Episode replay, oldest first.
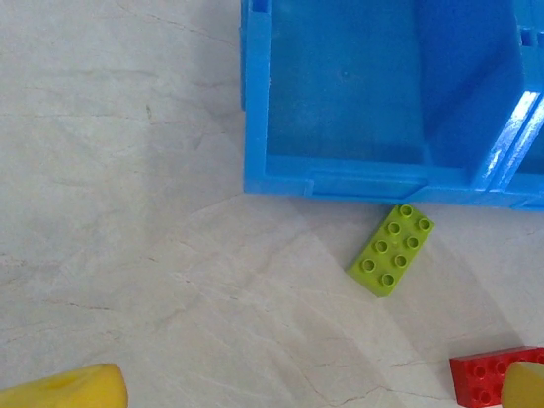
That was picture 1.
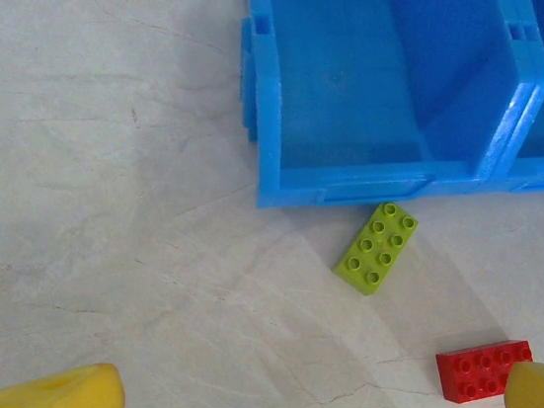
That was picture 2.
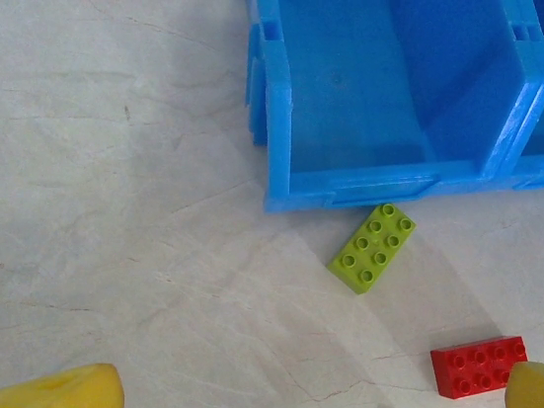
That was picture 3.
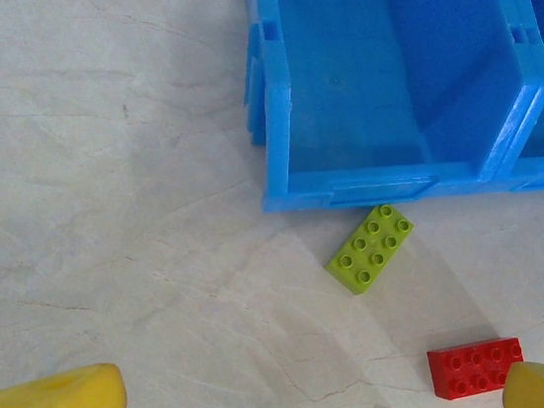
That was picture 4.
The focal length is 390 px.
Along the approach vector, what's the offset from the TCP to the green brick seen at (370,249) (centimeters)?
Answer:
17.1
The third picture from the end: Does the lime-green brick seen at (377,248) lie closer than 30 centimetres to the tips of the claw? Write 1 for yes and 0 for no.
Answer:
1
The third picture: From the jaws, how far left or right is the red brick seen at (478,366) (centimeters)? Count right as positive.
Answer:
11.5
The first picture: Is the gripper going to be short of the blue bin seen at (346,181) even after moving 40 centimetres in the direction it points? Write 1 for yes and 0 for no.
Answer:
0
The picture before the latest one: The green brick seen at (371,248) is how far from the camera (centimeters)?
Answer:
27.0
